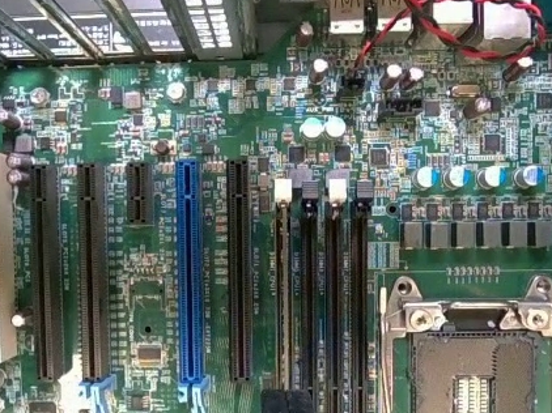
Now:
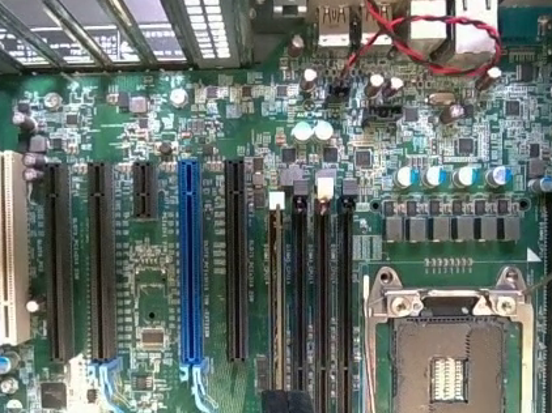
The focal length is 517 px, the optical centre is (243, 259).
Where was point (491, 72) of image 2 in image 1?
[521, 61]
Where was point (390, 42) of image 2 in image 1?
[409, 28]
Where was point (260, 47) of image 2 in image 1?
[265, 37]
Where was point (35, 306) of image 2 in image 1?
[21, 320]
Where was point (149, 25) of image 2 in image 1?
[143, 13]
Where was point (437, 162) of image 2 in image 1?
[460, 161]
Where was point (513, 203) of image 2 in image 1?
[545, 205]
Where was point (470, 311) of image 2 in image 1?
[497, 325]
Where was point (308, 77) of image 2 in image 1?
[318, 68]
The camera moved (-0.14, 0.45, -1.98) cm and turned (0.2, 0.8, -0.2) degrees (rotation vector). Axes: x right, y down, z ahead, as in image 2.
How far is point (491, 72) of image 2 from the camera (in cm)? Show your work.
Match in image 1: (521, 61)
Lens distortion: small
With the camera's turn undone = (521, 61) rotated by (-0.2, -0.8, 0.2) degrees = (512, 65)
Shift in x = 512 - 491 = 21 px
Pixels from centre = 512 - 243 = 269 px
Depth = (focal length * move right - pixels from centre * move ahead) / shift = (517 * (-0.14) - 269 * (-1.98)) / 21 = (-72.38 - (-532.62)) / 21 = 460.24 / 21 = 21.9 cm
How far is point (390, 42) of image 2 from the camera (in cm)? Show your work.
Match in image 1: (409, 28)
Lens distortion: small
With the camera's turn undone = (409, 28) rotated by (-0.2, -0.8, 0.2) degrees = (402, 32)
Shift in x = 402 - 390 = 12 px
Pixels from centre = 402 - 243 = 159 px
Depth = (focal length * move right - pixels from centre * move ahead) / shift = (517 * (-0.14) - 159 * (-1.98)) / 12 = (-72.38 - (-314.82)) / 12 = 242.44 / 12 = 20.2 cm
